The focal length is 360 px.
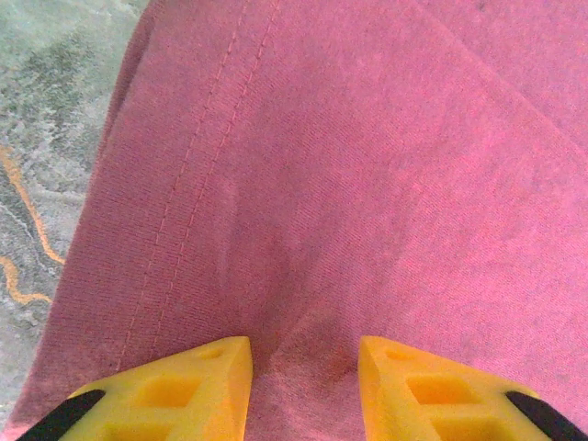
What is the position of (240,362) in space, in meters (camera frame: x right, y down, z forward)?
(-0.013, 0.032, 0.081)

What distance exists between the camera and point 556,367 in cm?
12.7

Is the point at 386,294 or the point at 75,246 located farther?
the point at 386,294

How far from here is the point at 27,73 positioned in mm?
75

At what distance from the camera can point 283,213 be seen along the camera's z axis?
9.4cm

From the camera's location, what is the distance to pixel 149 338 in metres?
0.087

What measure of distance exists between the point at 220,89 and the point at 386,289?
70 mm

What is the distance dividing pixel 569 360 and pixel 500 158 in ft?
0.264

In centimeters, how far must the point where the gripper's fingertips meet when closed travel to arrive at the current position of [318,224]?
3.4

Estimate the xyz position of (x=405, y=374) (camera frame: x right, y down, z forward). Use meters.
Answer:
(0.021, 0.029, 0.069)

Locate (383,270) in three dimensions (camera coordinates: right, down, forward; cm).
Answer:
(2.4, 1.4, 10.4)

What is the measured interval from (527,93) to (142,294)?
124 mm

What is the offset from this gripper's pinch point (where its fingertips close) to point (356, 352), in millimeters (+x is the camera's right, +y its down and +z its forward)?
(15, 3, 12)

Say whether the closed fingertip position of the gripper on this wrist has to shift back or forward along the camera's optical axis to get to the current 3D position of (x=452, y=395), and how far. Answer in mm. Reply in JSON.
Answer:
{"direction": "back", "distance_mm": 23}

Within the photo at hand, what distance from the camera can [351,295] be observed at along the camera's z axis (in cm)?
10.2

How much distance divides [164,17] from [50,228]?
0.054 meters

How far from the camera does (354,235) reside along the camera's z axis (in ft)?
0.327

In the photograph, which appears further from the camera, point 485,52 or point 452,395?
point 485,52

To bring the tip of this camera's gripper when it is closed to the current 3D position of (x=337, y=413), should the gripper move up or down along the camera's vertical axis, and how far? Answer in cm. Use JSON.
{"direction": "down", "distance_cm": 2.1}

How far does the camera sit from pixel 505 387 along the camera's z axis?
0.064 m

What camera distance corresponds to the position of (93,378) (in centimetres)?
8.5

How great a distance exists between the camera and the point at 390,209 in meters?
0.102

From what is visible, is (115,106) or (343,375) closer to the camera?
(115,106)

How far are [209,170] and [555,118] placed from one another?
0.109m
